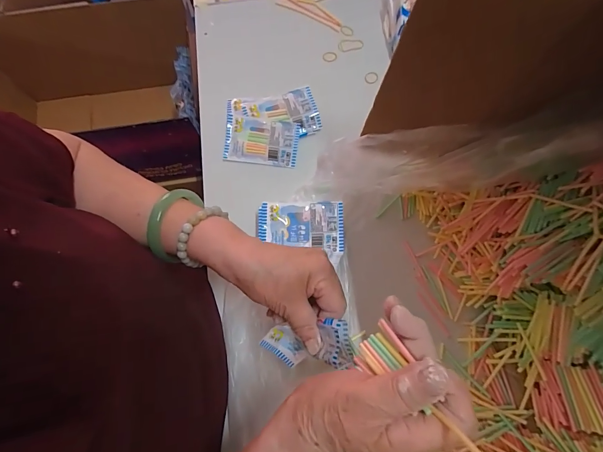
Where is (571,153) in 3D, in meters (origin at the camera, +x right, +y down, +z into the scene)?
(0.251, -0.067, 0.308)

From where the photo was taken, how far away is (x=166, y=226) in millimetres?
316

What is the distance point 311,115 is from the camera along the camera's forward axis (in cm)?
48.8

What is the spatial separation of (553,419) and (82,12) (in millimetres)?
959

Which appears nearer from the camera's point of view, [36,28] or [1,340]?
[1,340]

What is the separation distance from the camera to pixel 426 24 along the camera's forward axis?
0.902ft

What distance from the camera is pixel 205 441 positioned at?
1.074ft

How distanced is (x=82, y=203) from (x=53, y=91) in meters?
0.641

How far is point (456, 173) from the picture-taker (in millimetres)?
353

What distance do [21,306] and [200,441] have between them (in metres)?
0.212

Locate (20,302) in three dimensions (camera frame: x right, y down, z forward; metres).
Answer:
(-0.161, 0.044, 0.193)

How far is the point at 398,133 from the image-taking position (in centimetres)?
38.1

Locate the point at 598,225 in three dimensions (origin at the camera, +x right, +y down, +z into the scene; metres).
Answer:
(0.297, -0.001, 0.331)

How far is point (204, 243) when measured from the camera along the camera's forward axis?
301 millimetres

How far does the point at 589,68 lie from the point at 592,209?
5.42 inches

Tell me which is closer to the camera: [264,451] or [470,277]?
[264,451]

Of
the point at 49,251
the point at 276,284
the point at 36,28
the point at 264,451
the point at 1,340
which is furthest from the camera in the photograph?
the point at 36,28

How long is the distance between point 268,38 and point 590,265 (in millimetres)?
561

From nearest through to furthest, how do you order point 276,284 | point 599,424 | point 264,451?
point 264,451 → point 276,284 → point 599,424

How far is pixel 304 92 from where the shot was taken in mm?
487

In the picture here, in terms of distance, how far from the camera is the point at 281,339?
338 millimetres

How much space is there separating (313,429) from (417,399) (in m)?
0.071

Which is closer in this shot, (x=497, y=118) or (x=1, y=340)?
(x=1, y=340)
